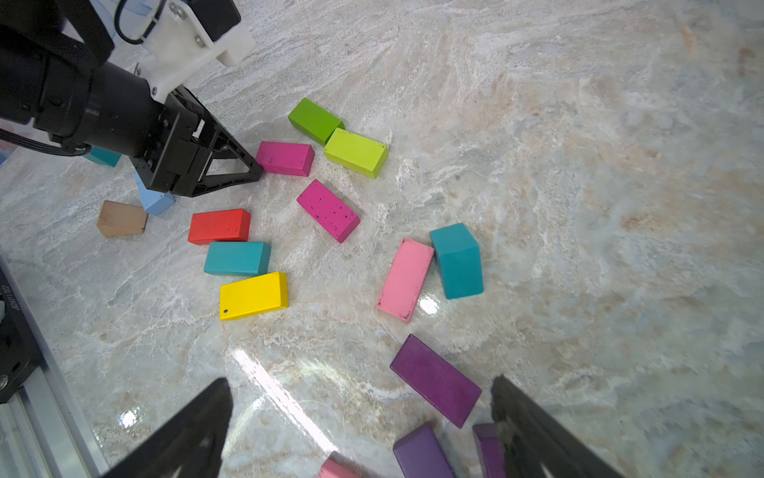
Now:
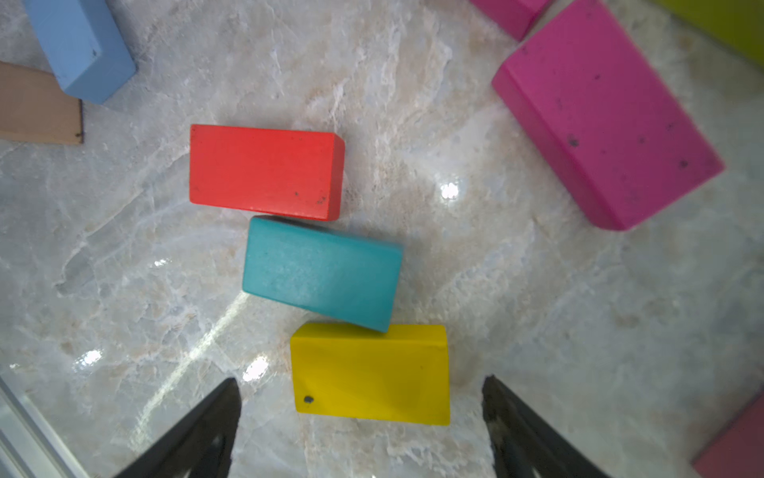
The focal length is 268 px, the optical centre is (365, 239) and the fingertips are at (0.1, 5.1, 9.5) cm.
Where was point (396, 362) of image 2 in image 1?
[260, 284]
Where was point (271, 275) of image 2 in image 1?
[216, 261]
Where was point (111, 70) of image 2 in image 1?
[165, 202]
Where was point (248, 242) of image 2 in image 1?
[208, 250]
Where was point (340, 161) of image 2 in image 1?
[247, 219]
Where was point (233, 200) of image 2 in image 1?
[205, 236]
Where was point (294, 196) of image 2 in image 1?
[227, 230]
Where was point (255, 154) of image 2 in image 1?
[215, 219]
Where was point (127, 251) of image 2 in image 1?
[152, 275]
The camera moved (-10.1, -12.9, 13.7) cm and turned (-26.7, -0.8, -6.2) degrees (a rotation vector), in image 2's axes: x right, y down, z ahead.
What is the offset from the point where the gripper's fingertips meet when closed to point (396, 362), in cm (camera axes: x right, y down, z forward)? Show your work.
In image 1: (260, 284)
Lens distortion: small
With the camera's turn undone = (260, 284) rotated by (26.7, 0.8, 6.2) degrees = (263, 144)
Shift in y = 144 - 362 = -218 px
Pixels from centre = 144 - 239 = -95 px
Depth = (focal length · move down - pixels from centre · move ahead) / shift = (268 · (-12.9) - (-95) · 13.7) / (-218) = (-3457.2 - (-1301.5)) / (-218) = -2155.7 / (-218) = 9.9 cm
Right of the camera ≈ 1.2 cm
Down from the camera ≈ 4.3 cm
From the fingertips = (right, down, depth) - fingertips = (1.2, 4.3, 9.9) - (0.1, 5.1, 9.5) = (1.1, -0.8, 0.4) cm
Would the fingertips close on that exact spot? maybe
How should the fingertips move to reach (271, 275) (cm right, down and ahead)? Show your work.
In image 1: (216, 261)
Lens distortion: small
With the camera's turn undone = (216, 261) rotated by (26.7, 0.8, 6.2) degrees = (213, 113)
Shift in y = 113 - 275 = -162 px
Pixels from centre = 113 - 239 = -126 px
Depth = (focal length · move down - pixels from centre · move ahead) / shift = (268 · (-12.9) - (-126) · 13.7) / (-162) = (-3457.2 - (-1726.2)) / (-162) = -1731 / (-162) = 10.7 cm
Right of the camera = (x - centre x) · depth / focal length = (271 - 365) · 10.7 / 268 = -3.8 cm
Down from the camera = (y - centre y) · depth / focal length = (275 - 239) · 10.7 / 268 = 1.4 cm
From the fingertips = (right, down, depth) - fingertips = (-3.8, 1.4, 10.7) - (0.1, 5.1, 9.5) = (-3.9, -3.7, 1.2) cm
Would the fingertips close on that exact spot? no
